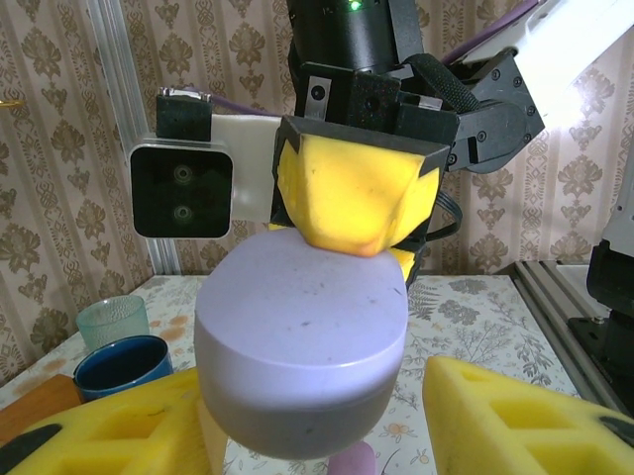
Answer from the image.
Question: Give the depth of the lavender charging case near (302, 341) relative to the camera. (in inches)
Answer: 2.4 in

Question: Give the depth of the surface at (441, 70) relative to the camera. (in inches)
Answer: 8.7 in

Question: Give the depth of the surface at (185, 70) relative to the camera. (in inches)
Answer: 28.5 in

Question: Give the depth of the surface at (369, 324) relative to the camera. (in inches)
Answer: 2.6 in

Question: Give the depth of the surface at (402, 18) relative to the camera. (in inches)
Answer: 8.5 in

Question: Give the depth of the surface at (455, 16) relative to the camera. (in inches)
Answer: 24.3 in

